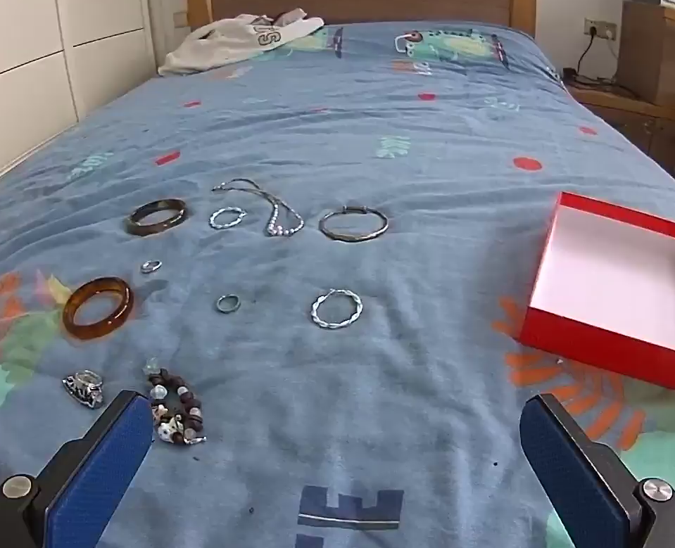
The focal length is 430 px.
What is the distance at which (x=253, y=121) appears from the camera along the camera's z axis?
750mm

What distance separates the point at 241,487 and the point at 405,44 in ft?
4.66

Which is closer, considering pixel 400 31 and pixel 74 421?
pixel 74 421

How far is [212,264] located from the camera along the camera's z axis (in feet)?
1.32

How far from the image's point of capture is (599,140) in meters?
0.69

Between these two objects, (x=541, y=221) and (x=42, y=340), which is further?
(x=541, y=221)

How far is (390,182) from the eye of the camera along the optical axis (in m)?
0.52

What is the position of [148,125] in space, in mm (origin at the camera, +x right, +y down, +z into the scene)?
(-401, -315, 824)

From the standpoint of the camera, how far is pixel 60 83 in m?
1.27

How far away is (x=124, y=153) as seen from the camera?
68.2 centimetres

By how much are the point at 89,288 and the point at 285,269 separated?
0.20m

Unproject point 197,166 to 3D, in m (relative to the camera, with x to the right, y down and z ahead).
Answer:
(-0.201, -0.155, 0.590)

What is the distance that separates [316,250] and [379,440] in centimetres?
20.6

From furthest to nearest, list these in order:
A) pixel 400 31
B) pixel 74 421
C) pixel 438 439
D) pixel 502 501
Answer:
pixel 400 31 → pixel 74 421 → pixel 438 439 → pixel 502 501

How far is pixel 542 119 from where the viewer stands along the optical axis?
30.39 inches

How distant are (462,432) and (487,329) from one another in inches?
3.70

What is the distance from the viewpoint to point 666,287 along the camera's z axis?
1.090ft

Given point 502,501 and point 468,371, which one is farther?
point 468,371

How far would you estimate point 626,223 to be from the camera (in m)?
0.38

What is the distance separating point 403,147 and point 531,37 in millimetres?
1264

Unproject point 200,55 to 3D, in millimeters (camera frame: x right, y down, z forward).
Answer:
(-499, -798, 1388)

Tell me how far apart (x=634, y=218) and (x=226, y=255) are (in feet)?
1.39

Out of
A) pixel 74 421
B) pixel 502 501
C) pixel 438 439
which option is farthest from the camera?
pixel 74 421
